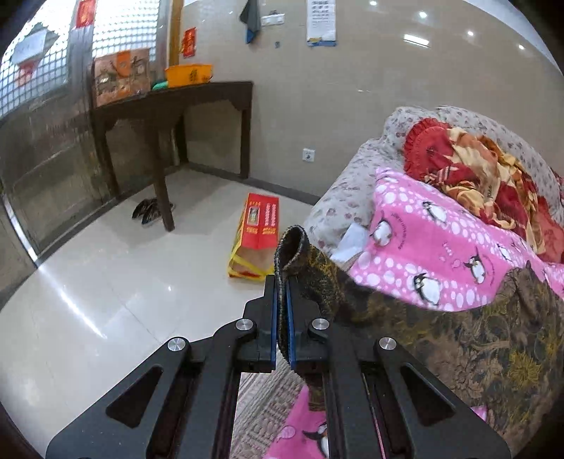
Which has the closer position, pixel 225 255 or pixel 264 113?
pixel 225 255

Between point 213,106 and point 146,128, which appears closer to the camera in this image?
point 146,128

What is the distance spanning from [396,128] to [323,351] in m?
0.973

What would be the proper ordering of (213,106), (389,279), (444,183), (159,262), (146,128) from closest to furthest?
(389,279), (444,183), (146,128), (159,262), (213,106)

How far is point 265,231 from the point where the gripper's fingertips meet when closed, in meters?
0.837

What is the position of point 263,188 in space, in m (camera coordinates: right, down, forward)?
(-0.116, -0.329, 1.665)

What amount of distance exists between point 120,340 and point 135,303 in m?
0.201

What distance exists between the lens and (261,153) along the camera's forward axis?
1540 mm

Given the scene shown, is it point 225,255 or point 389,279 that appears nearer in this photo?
point 389,279

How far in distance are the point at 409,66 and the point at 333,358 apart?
4.414 ft

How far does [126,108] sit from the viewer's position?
2.518 feet

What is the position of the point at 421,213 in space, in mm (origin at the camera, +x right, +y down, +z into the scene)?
(220, -26, 281)

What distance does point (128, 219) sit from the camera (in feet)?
4.117

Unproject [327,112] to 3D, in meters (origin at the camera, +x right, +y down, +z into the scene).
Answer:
(0.299, -0.719, 1.160)

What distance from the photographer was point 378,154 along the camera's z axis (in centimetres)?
83.6

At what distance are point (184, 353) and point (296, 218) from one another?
1.339 metres

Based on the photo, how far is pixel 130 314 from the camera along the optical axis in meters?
0.756

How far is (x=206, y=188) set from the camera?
63.34 inches

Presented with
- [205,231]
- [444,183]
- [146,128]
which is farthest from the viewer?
[205,231]

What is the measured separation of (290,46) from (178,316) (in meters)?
1.602

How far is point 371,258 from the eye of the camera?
27.4 cm

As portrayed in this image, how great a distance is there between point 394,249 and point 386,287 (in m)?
0.063

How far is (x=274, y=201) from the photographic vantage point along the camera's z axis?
112.1 cm

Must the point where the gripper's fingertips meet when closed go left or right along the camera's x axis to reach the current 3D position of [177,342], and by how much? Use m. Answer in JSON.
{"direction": "left", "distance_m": 0.037}

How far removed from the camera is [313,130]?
4.156 feet

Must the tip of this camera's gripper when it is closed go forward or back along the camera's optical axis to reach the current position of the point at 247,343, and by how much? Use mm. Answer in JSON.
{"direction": "back", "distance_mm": 56}

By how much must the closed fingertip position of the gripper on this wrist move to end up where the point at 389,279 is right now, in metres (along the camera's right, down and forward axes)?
(0.144, 0.028, 0.119)
